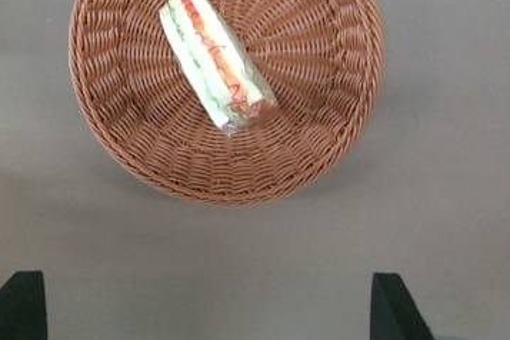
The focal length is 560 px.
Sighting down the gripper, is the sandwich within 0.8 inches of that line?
no
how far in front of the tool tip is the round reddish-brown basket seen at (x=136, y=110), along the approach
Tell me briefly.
About 16.0 inches.
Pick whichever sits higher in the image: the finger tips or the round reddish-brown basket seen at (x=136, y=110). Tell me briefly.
The round reddish-brown basket seen at (x=136, y=110) is higher in the image.
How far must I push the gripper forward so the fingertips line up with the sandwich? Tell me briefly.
Close to 12.7 inches.
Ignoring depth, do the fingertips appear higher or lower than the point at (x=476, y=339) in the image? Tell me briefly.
In the image, the fingertips appear higher than the point at (x=476, y=339).
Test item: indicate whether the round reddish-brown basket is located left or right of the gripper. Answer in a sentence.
I'm going with left.
